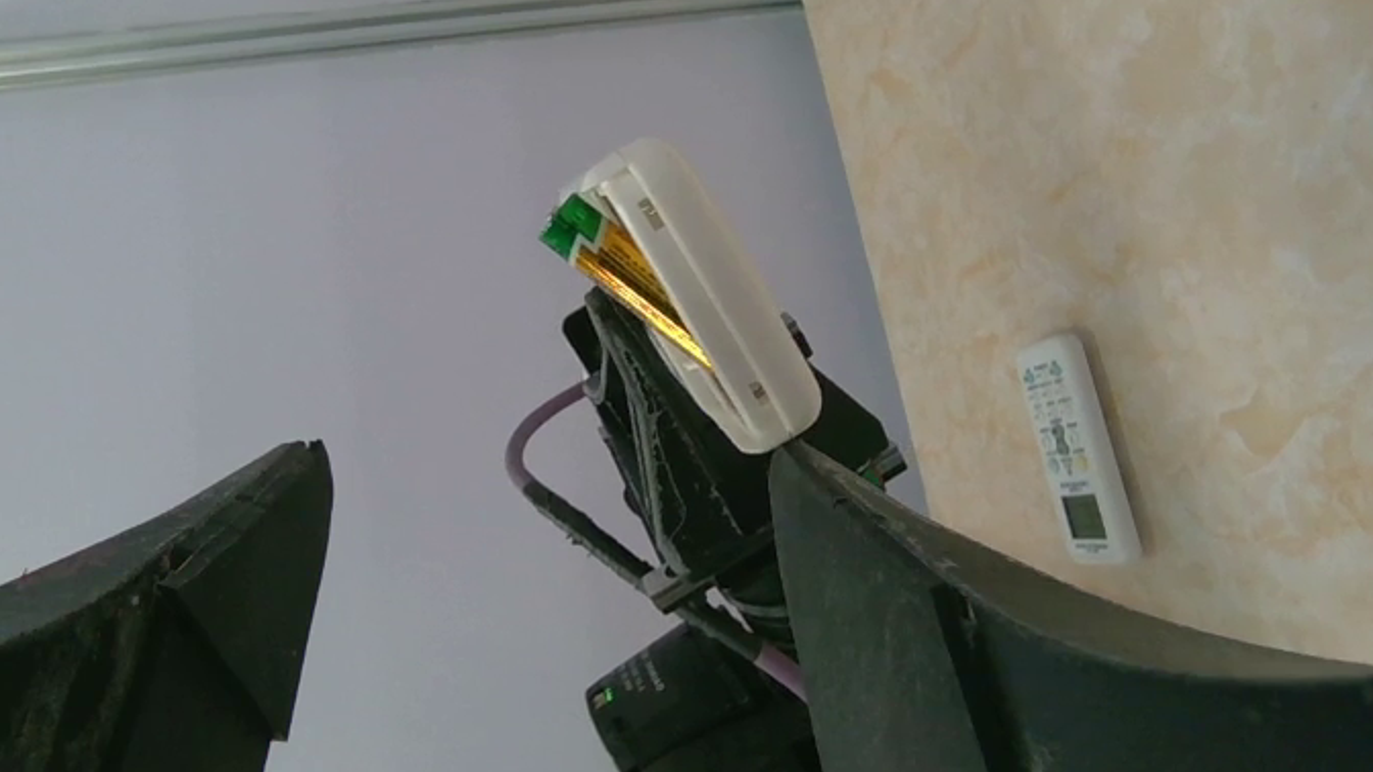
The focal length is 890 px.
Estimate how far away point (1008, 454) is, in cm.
59.8
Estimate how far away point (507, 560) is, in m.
0.73
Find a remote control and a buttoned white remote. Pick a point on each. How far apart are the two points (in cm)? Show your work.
Remote control: at (703, 321), depth ≈ 13.2 cm
Buttoned white remote: at (1077, 448), depth ≈ 50.0 cm
Offset in the image plane ≈ 27.8 cm
Depth offset = 50.0 − 13.2 = 36.8 cm
Total distance = √(offset in the image plane² + depth offset²) = √(27.8² + 36.8²) = 46.1 cm
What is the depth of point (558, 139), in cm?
81.8
